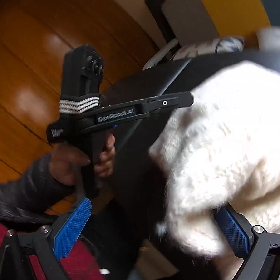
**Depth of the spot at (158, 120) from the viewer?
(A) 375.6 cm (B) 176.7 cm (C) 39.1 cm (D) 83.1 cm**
(C)

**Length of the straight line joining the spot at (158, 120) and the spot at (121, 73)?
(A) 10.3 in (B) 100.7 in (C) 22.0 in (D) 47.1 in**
(D)

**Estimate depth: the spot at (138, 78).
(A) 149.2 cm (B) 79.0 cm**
(B)

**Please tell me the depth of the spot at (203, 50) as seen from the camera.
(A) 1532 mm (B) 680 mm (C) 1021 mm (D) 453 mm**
(B)

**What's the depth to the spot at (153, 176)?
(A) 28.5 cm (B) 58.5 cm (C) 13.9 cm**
(A)

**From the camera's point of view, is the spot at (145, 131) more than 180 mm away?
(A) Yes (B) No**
(A)

